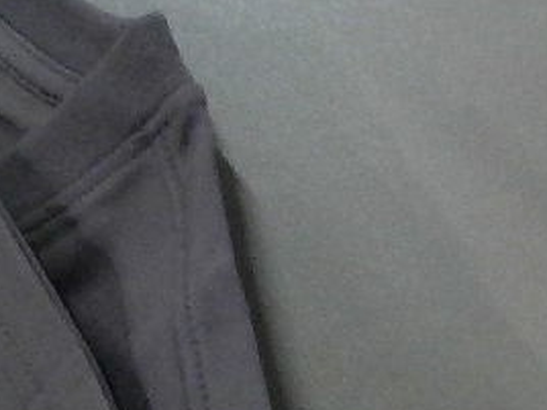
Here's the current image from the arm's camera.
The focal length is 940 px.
From the viewpoint of this photo, the spot at pixel (541, 192) is 8.3 inches away.
From the lens, the spot at pixel (182, 292) is about 8.3 inches away.
The distance between the lens and the spot at pixel (174, 366) is 8.1 inches.
Seen from the camera, the spot at pixel (268, 357) lies at a depth of 8.3 inches.
